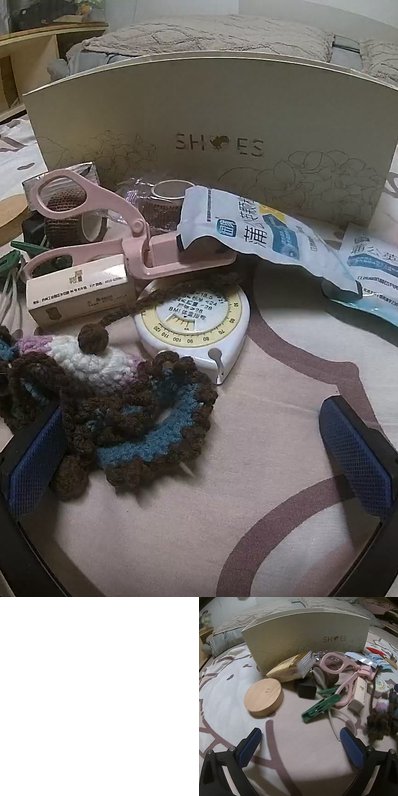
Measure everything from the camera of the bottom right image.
The depth at the spot at (312, 648) is 0.179 m.
The depth at the spot at (331, 696) is 0.106 m.
The depth at the shoe box @ (305, 641) is 0.163 m.
